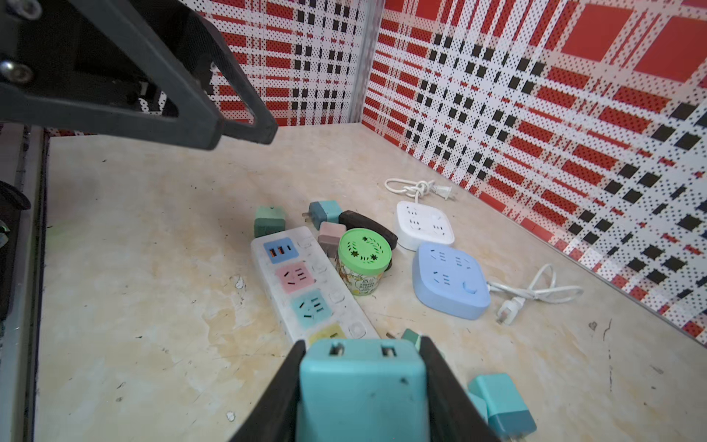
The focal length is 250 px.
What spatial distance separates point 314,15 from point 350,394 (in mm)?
783

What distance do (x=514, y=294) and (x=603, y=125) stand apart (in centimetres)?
35.8

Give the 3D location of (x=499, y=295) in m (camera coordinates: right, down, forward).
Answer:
(0.214, 0.114, 0.374)

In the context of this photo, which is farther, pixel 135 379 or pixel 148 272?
pixel 148 272

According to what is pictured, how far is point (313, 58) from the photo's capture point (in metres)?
0.70

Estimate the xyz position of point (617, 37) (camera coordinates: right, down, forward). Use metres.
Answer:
(0.442, -0.285, 0.420)

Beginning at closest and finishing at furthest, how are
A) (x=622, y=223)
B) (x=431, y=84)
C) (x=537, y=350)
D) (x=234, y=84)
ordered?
(x=234, y=84) → (x=537, y=350) → (x=622, y=223) → (x=431, y=84)

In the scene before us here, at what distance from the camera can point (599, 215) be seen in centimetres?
50.2

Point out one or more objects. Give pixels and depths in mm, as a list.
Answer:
- power strip [306, 283]: 278 mm
- teal plug [361, 386]: 73 mm
- tabletop [153, 268]: 283 mm

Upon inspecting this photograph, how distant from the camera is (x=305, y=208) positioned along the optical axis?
42.9cm

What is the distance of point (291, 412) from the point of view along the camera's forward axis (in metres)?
0.07

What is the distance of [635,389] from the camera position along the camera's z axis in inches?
12.02

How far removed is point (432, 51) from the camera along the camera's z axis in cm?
65.4

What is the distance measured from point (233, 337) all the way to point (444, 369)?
238 millimetres

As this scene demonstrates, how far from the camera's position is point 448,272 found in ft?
1.12

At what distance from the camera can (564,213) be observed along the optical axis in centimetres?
54.4

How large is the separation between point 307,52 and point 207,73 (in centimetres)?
60.8

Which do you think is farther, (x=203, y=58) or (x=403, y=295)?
(x=403, y=295)
